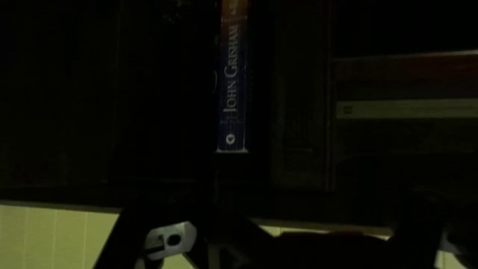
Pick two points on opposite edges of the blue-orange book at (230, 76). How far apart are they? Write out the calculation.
Real size ≈ 2.7 cm
Endpoints: (218, 76), (248, 76)
Size in the image = 248 - 218 = 30 px
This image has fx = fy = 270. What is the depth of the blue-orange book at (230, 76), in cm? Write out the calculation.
Depth = focal length × real size / size in the image = 270 × 2.7 / 30 = 24.3 cm
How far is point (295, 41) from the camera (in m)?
0.22
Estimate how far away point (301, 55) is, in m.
0.21
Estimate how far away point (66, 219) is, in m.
0.62
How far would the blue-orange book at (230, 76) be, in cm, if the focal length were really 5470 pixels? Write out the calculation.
Depth = focal length × real size / size in the image = 5470 × 2.7 / 30 = 492.3 cm
